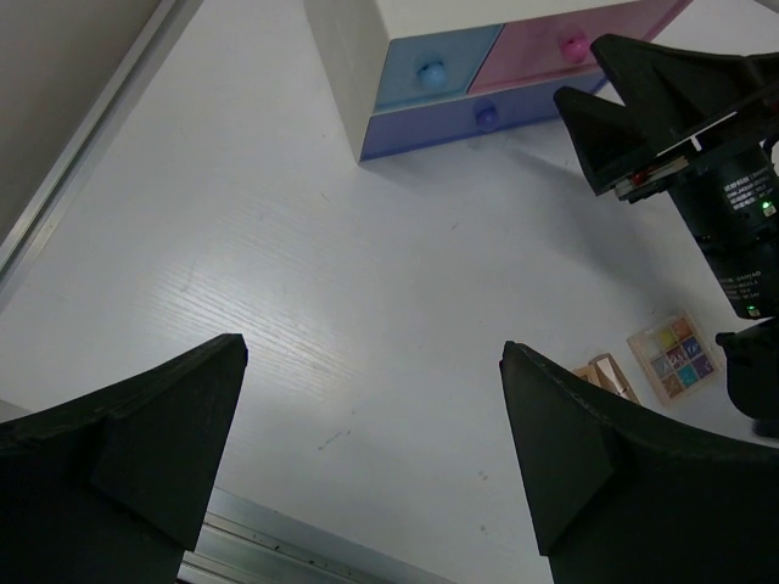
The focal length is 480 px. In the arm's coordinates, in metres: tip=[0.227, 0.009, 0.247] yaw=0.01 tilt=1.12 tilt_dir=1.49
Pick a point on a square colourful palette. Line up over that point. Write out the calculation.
Square colourful palette: pixel (677, 361)
Going straight down, the gripper lands at: (323, 384)
Error right in the image: about 0.321 m
Error up in the image: about 0.025 m
Image right, in the arm's axes = (cos(yaw), sin(yaw)) = (cos(0.01), sin(0.01)) = (1.000, 0.010)
Image up, in the arm's axes = (-sin(yaw), cos(yaw)) = (-0.010, 1.000)
Move = error right * image right + error up * image up = 0.321 * (1.000, 0.010) + 0.025 * (-0.010, 1.000) = (0.321, 0.028) m
Target = tip + move = (0.227, 0.009) + (0.321, 0.028) = (0.548, 0.037) m
Distance to move = sqrt(0.321^2 + 0.028^2) = 0.322 m
Already lined up (within 0.02 m)? 0.322 >= 0.02, so no
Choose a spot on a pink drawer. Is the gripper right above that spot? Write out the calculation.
Pink drawer: pixel (542, 49)
Going straight down, the gripper lands at: (323, 384)
Error right in the image: about 0.134 m
Error up in the image: about 0.226 m
Image right, in the arm's axes = (cos(yaw), sin(yaw)) = (cos(0.01), sin(0.01)) = (1.000, 0.010)
Image up, in the arm's axes = (-sin(yaw), cos(yaw)) = (-0.010, 1.000)
Move = error right * image right + error up * image up = 0.134 * (1.000, 0.010) + 0.226 * (-0.010, 1.000) = (0.132, 0.227) m
Target = tip + move = (0.227, 0.009) + (0.132, 0.227) = (0.359, 0.236) m
Distance to move = sqrt(0.132^2 + 0.227^2) = 0.263 m
Lined up (within 0.02 m)? 0.263 >= 0.02, so no
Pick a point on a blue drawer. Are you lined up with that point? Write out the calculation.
Blue drawer: pixel (396, 133)
Going straight down, the gripper lands at: (323, 384)
Error right in the image: about 0.047 m
Error up in the image: about 0.197 m
Image right, in the arm's axes = (cos(yaw), sin(yaw)) = (cos(0.01), sin(0.01)) = (1.000, 0.010)
Image up, in the arm's axes = (-sin(yaw), cos(yaw)) = (-0.010, 1.000)
Move = error right * image right + error up * image up = 0.047 * (1.000, 0.010) + 0.197 * (-0.010, 1.000) = (0.045, 0.197) m
Target = tip + move = (0.227, 0.009) + (0.045, 0.197) = (0.272, 0.206) m
Distance to move = sqrt(0.045^2 + 0.197^2) = 0.202 m
Lined up (within 0.02 m)? 0.202 >= 0.02, so no
